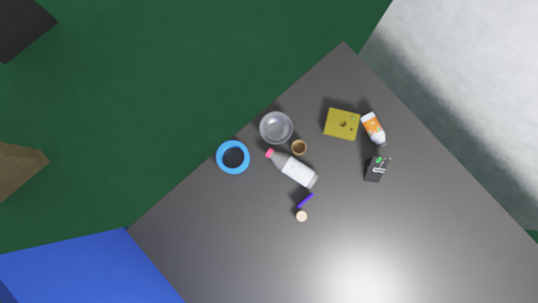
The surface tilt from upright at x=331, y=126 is 90 degrees.
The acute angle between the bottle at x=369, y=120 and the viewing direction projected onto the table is 29 degrees.
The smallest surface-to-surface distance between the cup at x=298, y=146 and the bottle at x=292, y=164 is 1.5 cm.
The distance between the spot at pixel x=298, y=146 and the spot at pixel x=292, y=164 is 8.4 cm.
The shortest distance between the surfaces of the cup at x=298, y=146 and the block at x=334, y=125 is 7.1 cm.
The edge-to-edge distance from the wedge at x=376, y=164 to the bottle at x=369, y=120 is 3.9 cm.
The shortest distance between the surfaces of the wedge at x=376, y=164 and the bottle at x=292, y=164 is 14.9 cm.
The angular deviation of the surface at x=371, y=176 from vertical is 36 degrees.
